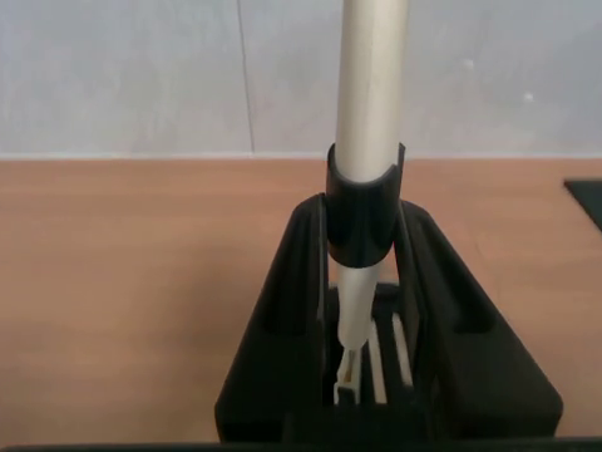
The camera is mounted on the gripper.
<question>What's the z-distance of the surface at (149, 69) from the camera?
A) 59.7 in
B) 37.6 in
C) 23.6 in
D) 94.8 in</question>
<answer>C</answer>
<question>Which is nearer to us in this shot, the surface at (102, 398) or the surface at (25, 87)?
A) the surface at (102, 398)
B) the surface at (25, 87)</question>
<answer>A</answer>
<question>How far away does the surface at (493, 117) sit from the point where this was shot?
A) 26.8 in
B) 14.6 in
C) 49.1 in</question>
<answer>A</answer>
